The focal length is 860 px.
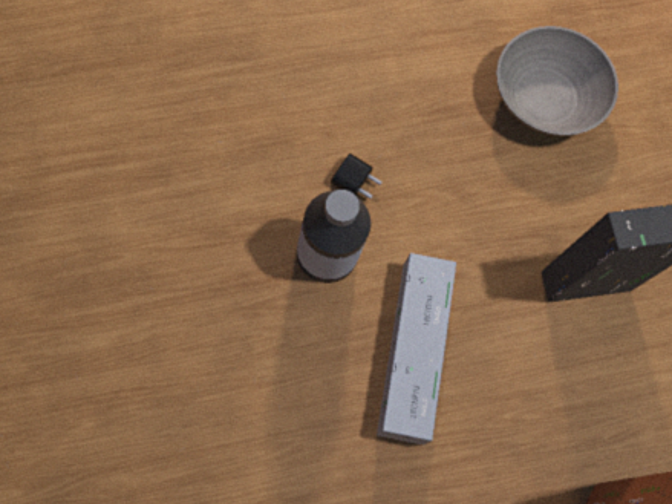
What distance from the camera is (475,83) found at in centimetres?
98.3

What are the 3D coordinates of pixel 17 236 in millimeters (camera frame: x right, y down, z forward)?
(-328, -16, 866)

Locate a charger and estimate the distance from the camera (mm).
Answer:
(354,175), 907 mm

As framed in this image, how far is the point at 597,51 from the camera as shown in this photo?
968mm

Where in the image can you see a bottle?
[332, 236]

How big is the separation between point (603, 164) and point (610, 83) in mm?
88

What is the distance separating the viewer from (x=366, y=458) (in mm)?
835

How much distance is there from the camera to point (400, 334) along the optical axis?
839 millimetres

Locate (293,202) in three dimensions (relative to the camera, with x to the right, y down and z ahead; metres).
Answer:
(-0.046, -0.052, 0.912)

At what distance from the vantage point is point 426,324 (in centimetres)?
84.6

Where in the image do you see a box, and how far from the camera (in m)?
(417,350), 0.836 m

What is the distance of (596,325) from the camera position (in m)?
0.906

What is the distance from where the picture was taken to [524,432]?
861 mm

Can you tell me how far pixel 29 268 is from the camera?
33.72 inches
